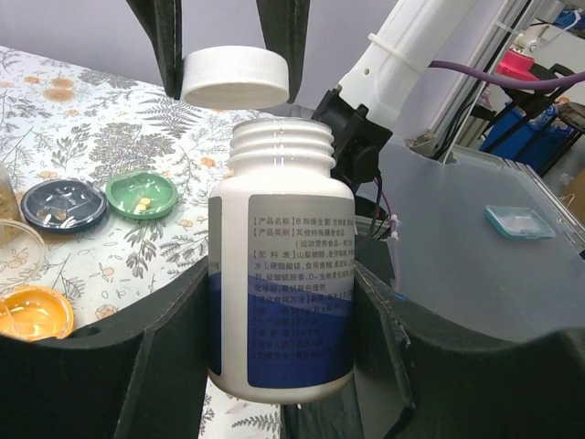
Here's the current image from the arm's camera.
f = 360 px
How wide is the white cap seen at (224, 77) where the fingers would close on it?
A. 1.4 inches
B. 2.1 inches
A.

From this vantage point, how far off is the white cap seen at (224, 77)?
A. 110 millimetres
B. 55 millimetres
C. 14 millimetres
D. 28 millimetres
A.

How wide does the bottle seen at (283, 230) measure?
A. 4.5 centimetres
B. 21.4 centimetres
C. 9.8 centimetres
A.

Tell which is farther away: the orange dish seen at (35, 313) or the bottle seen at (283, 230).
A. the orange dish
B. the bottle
A.

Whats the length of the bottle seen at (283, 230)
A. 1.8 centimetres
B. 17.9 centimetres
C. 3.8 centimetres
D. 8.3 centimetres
D.

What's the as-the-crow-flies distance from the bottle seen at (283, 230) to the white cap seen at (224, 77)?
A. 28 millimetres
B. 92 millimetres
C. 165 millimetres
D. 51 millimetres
D.

